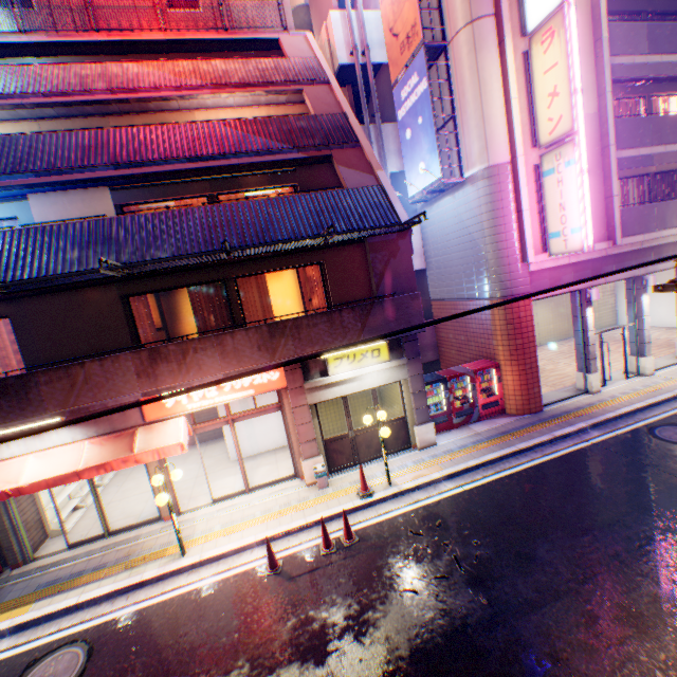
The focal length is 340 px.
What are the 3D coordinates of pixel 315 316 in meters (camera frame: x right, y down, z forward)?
(-0.64, -0.61, 9.45)

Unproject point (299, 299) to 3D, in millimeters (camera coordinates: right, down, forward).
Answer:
(-1284, -1284, 11258)

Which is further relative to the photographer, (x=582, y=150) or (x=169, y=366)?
(x=582, y=150)

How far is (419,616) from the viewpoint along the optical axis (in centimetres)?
627

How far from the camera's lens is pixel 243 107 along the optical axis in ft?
43.6

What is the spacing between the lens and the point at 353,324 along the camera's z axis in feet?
32.0

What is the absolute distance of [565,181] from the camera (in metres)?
10.6

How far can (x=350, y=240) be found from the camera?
10.2 meters

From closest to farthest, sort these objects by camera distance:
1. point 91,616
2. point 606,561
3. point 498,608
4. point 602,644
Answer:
point 602,644, point 498,608, point 606,561, point 91,616

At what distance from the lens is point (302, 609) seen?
6.84m

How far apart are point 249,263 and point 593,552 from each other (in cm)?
1076

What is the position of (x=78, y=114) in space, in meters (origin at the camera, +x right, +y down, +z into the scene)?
(-9.13, -7.86, 11.90)

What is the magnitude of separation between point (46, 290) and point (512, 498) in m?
13.1

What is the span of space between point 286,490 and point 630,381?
14401 mm

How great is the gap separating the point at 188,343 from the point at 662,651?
1046 cm

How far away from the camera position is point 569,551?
23.0ft

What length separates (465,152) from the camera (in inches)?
478

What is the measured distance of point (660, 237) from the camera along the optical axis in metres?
13.5

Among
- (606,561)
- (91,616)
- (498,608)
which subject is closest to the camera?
(498,608)

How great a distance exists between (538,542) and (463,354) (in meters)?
8.59

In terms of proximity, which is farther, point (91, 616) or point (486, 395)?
point (486, 395)

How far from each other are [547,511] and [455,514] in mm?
2136

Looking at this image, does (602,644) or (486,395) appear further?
(486,395)
